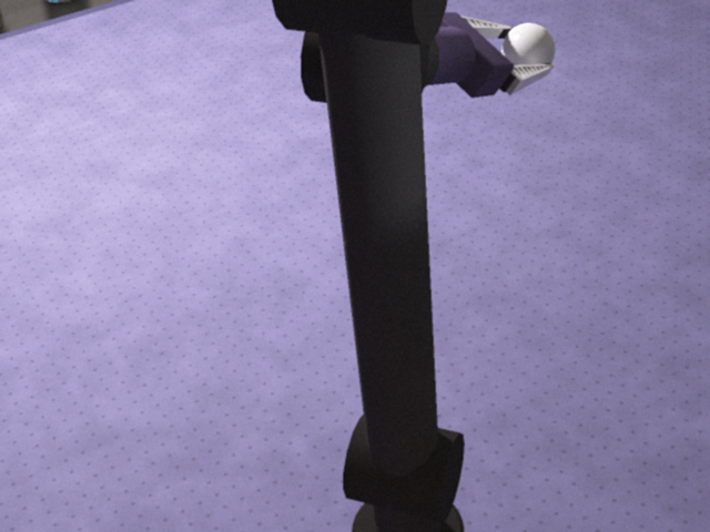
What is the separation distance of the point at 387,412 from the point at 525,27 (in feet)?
1.59

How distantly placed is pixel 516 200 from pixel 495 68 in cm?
47.7

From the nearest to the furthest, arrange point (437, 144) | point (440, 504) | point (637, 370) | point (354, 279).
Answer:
point (354, 279) → point (440, 504) → point (637, 370) → point (437, 144)

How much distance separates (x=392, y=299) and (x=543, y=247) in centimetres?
64.2

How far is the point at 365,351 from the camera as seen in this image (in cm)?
83.6

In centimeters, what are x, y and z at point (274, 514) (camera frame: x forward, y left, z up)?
(108.1, 8.0, -24.8)

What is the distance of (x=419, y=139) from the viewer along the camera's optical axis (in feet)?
2.34

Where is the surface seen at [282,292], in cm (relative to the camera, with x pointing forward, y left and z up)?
(135.2, 9.0, -3.2)

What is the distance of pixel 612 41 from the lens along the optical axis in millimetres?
1811

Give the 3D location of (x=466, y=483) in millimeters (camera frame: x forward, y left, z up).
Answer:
(1097, -112, -220)

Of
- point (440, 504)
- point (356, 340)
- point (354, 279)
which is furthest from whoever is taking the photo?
point (440, 504)

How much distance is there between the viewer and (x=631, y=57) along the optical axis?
176.6 centimetres

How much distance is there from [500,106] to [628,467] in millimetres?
725

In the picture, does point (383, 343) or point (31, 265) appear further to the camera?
point (31, 265)

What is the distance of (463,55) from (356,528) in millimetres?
450

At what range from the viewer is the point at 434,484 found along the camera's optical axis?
2.999ft

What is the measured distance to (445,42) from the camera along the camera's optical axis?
977 millimetres

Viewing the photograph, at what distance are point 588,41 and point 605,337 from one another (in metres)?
0.73

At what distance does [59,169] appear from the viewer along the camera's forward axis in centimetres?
160.7

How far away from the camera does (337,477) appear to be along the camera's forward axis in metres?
1.11

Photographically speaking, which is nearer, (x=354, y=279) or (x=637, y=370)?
(x=354, y=279)

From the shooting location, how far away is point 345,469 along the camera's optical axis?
3.080 ft
